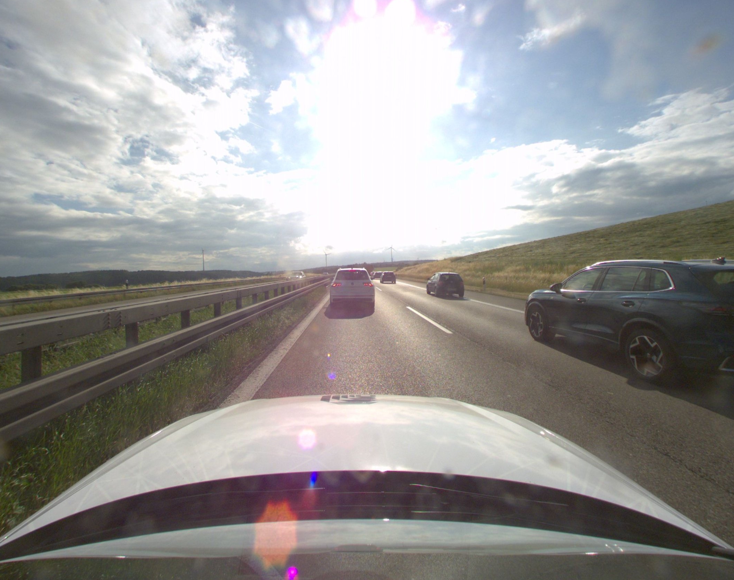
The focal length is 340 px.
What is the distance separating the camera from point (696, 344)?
4166 millimetres

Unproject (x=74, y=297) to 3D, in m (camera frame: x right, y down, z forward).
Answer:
(-17.32, 0.44, 18.74)

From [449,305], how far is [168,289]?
25406 mm

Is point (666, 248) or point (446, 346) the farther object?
point (666, 248)

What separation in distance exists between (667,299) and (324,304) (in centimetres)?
1230

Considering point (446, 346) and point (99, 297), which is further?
point (99, 297)

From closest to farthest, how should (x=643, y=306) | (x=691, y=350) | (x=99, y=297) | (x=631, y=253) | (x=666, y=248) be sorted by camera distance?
(x=691, y=350), (x=643, y=306), (x=99, y=297), (x=666, y=248), (x=631, y=253)

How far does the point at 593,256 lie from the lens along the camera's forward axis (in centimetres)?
4515

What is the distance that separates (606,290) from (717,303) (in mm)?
1605

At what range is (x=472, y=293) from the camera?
76.9 ft

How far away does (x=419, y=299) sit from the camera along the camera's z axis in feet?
57.8

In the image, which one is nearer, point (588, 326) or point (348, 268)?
point (588, 326)

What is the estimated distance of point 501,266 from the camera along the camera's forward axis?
5286cm

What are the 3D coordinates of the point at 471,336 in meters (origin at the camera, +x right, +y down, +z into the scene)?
(2.31, 1.01, 7.89)

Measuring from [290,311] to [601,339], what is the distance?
7705mm

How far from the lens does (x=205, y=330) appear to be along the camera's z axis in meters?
5.19

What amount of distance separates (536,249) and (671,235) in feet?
103

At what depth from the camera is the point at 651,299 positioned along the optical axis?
4797 mm

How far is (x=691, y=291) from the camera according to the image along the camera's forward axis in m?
4.42

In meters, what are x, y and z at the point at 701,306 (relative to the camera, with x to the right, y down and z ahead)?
(3.82, 0.17, 4.18)

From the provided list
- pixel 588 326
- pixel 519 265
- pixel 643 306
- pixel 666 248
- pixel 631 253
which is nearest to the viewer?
pixel 643 306

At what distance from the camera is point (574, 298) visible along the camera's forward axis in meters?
6.22

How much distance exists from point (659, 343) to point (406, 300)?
1251 cm
